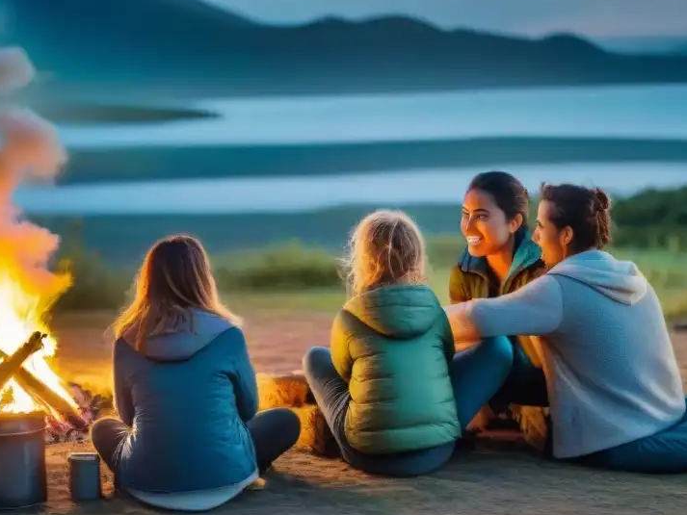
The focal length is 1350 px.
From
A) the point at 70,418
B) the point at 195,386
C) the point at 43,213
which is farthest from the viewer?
the point at 43,213

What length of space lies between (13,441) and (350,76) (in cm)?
1217

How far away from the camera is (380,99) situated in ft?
55.8

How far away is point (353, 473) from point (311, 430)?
0.49 meters

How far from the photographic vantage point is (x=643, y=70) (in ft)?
54.7

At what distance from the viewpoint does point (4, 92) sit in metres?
7.99

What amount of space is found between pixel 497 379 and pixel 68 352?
4.53m

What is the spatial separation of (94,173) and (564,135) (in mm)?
5727

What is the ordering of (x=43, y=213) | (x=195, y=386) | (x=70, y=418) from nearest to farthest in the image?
(x=195, y=386), (x=70, y=418), (x=43, y=213)

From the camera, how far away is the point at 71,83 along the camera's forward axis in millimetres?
16768

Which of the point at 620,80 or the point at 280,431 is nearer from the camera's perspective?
the point at 280,431

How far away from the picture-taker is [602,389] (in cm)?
605

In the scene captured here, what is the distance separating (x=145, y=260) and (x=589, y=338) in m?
1.98

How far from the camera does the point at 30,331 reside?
7.17m

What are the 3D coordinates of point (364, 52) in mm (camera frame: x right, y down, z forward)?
(264, -2566, 16919)

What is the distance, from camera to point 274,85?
1704cm

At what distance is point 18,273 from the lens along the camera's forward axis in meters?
7.20

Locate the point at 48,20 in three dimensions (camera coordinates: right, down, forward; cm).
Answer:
(-386, -310, 1758)

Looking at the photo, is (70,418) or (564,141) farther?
(564,141)

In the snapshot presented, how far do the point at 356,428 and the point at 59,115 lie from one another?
36.9 feet

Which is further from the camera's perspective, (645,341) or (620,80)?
(620,80)

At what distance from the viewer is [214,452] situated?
5.43 meters

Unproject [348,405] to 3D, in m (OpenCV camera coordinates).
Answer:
(0.02, 0.67, 6.07)
